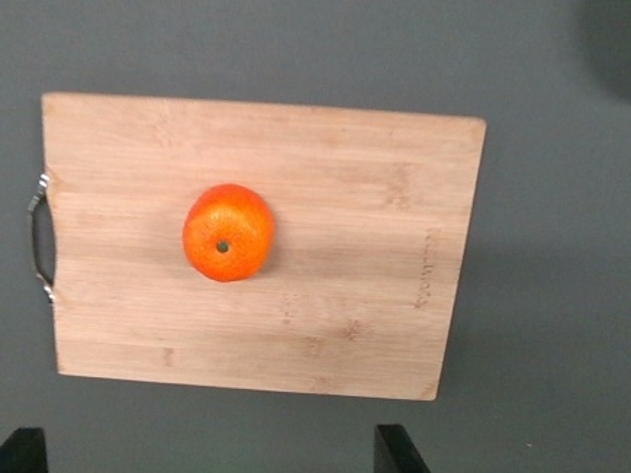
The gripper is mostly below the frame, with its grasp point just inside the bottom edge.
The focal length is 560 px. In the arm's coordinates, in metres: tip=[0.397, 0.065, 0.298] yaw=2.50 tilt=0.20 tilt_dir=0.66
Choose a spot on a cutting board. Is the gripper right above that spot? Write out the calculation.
Cutting board: at (345, 312)
Going straight down, the gripper lands at: (250, 243)
Gap right in the picture ~ 0.074 m
Gap up in the picture ~ -0.076 m
Picture right, in the arm's axes = (cos(yaw), sin(yaw)) = (cos(2.50), sin(2.50)) = (-0.801, 0.598)
Picture up, in the arm's axes = (-sin(yaw), cos(yaw)) = (-0.598, -0.801)
Move = gap right * picture right + gap up * picture up = 0.074 * (-0.801, 0.598) + (-0.076) * (-0.598, -0.801) = (-0.014, 0.105) m
New position = tip + move = (0.397, 0.065) + (-0.014, 0.105) = (0.383, 0.170) m
Distance to move = sqrt((-0.014)**2 + 0.105**2) = 0.106 m
Lined up (within 0.02 m)? 0.106 >= 0.02, so no
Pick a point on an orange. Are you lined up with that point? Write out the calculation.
Orange: at (229, 228)
Going straight down, the gripper lands at: (250, 243)
Gap right in the picture ~ -0.014 m
Gap up in the picture ~ 0.011 m
Picture right, in the arm's axes = (cos(yaw), sin(yaw)) = (cos(2.50), sin(2.50)) = (-0.801, 0.598)
Picture up, in the arm's axes = (-sin(yaw), cos(yaw)) = (-0.598, -0.801)
Move = gap right * picture right + gap up * picture up = -0.014 * (-0.801, 0.598) + 0.011 * (-0.598, -0.801) = (0.005, -0.017) m
New position = tip + move = (0.397, 0.065) + (0.005, -0.017) = (0.402, 0.048) m
Distance to move = sqrt(0.005**2 + (-0.017)**2) = 0.018 m
Lined up (within 0.02 m)? 0.018 < 0.02, so yes
